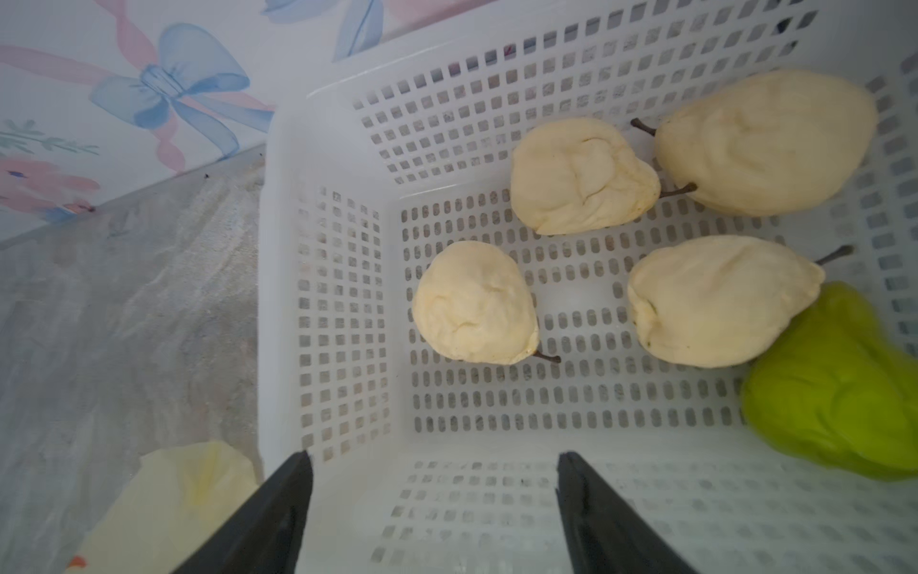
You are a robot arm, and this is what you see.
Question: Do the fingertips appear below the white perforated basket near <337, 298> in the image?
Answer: Yes.

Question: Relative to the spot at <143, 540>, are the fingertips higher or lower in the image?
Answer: In the image, the fingertips appear higher than the spot at <143, 540>.

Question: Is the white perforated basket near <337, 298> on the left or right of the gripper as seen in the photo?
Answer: Left.

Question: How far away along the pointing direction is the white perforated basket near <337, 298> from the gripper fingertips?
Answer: 128 millimetres ahead.

